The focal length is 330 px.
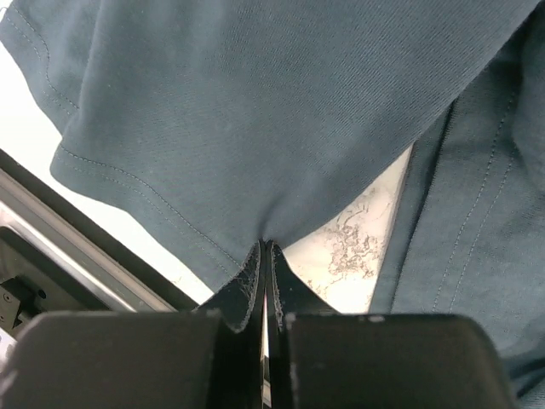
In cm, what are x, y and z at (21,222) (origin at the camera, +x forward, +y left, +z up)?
(19.1, 14.5, -1.0)

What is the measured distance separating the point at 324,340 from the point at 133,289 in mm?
180

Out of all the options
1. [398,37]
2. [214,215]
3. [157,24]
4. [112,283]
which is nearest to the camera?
[398,37]

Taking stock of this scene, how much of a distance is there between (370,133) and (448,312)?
8.0 cm

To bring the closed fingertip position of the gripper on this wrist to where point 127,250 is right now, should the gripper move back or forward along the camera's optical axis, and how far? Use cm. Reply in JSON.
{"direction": "forward", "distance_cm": 3.0}

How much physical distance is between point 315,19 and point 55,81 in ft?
0.404

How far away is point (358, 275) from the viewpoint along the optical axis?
0.465 feet

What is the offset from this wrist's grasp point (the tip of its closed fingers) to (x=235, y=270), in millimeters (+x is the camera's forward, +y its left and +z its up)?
(5, 14, -9)

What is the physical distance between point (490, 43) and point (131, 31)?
121 millimetres

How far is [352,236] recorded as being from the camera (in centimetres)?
13.7

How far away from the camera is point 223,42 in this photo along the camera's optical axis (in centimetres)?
11.7

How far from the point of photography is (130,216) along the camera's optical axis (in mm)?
169

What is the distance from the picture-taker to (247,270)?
10.9 centimetres

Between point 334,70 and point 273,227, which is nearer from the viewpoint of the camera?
point 334,70

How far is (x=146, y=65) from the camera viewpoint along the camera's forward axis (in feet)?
0.436

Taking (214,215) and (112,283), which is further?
(112,283)

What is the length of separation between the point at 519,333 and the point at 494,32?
10.9 centimetres

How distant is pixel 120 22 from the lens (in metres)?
0.125

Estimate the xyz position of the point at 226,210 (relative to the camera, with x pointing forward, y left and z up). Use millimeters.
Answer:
(145, 19, -2)

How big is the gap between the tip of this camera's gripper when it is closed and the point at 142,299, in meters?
0.087

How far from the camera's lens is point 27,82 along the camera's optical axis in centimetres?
15.8

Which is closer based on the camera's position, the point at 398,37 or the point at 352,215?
the point at 398,37

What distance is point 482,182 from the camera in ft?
0.375

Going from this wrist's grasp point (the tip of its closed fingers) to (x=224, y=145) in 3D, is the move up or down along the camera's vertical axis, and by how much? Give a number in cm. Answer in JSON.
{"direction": "up", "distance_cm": 4.5}

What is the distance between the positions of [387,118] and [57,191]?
17.2 cm

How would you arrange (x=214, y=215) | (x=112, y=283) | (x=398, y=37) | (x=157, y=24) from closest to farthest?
(x=398, y=37), (x=157, y=24), (x=214, y=215), (x=112, y=283)

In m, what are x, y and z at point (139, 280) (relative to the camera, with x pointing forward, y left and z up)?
(0.186, 0.074, -0.042)
